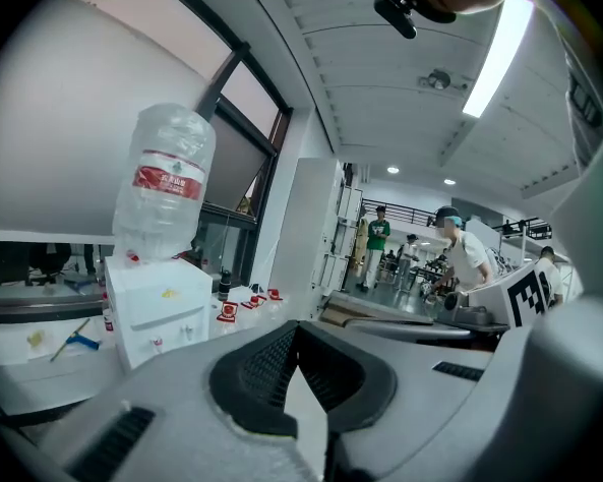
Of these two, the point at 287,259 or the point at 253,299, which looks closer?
the point at 253,299

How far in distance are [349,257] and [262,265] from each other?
45.08 inches

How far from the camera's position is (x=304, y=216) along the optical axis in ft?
4.642

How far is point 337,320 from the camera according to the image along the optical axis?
1.871 meters

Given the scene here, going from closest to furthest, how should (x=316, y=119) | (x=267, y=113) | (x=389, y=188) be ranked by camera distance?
(x=267, y=113) → (x=316, y=119) → (x=389, y=188)

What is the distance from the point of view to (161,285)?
29.5 centimetres

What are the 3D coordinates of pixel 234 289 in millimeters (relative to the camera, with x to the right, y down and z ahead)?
(-670, 486, 1414)

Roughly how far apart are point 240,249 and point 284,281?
2.004 feet

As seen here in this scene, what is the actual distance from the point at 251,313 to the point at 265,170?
4.596 ft

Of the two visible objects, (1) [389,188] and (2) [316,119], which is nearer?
(2) [316,119]

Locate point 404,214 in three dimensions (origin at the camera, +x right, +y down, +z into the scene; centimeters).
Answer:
(416.5, -110.2, 557.9)

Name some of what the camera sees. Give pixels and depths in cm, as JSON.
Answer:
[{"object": "dispenser", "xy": [159, 313], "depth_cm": 28.7}]

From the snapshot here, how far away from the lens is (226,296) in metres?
1.136

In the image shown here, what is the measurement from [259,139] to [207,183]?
2.107ft

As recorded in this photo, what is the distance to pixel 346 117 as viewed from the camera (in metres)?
1.842

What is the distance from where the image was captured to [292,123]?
1.560 m

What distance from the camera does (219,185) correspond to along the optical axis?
117.5cm

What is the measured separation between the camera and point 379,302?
7.828 ft
